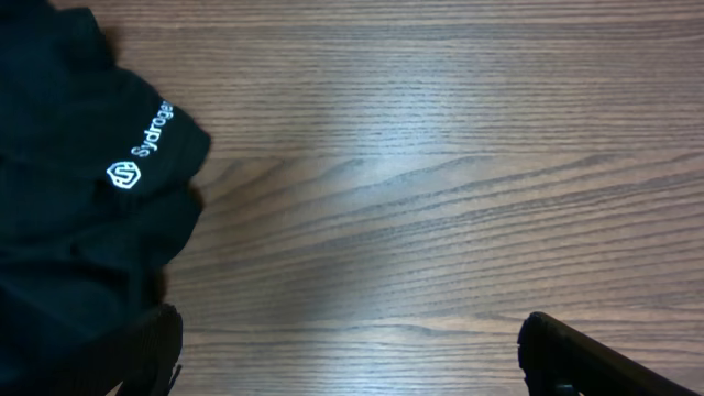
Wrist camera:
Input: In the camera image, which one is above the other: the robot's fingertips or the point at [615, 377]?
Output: the robot's fingertips
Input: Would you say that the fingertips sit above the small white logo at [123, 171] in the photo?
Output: no
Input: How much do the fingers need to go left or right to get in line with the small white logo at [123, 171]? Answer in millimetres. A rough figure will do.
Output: left: 132 millimetres
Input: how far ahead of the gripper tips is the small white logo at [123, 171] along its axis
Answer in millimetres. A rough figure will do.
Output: 121 millimetres
